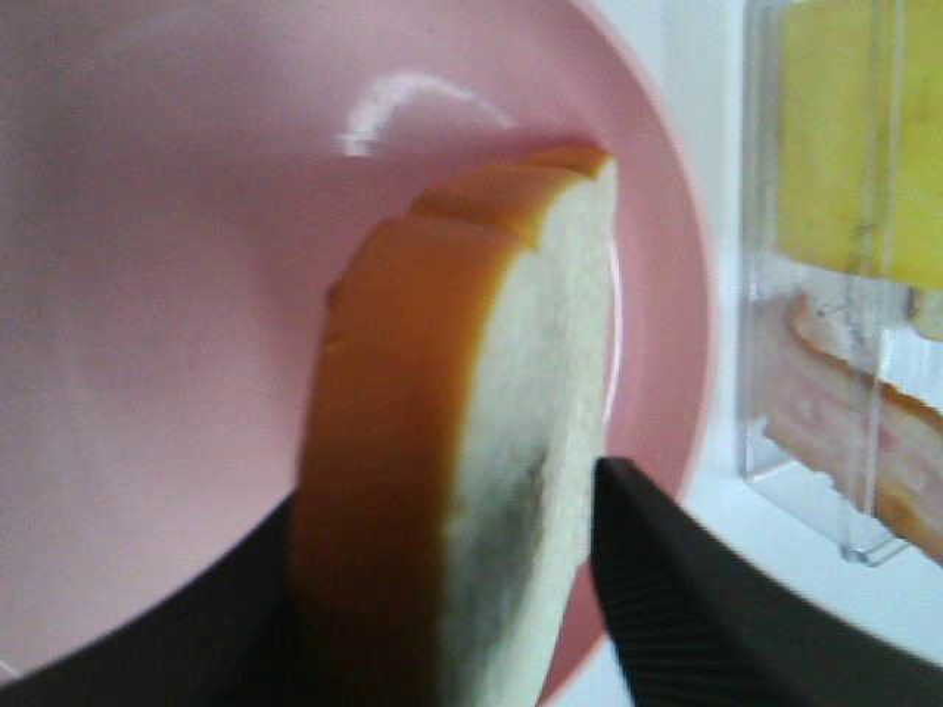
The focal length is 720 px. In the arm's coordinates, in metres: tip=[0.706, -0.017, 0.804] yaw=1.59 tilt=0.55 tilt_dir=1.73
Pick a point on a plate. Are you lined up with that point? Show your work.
Plate: at (204, 155)
Going straight down, the gripper lands at: (319, 382)
Gap right in the picture ≈ -0.022 m
Gap up in the picture ≈ 0.052 m
Picture right, in the arm's axes = (cos(yaw), sin(yaw)) = (cos(1.59), sin(1.59)) = (-0.019, 1.000)
Picture up, in the arm's axes = (-sin(yaw), cos(yaw)) = (-1.000, -0.019)
Move = gap right · picture right + gap up · picture up = -0.022 · (-0.019, 1.000) + 0.052 · (-1.000, -0.019) = (-0.052, -0.023) m
New position = tip + move = (0.706, -0.017) + (-0.052, -0.023) = (0.654, -0.040) m
Length of the move = √((-0.052)² + (-0.023)²) = 0.057 m
Lined up (within 0.02 m)? 0.057 ≥ 0.02, so no
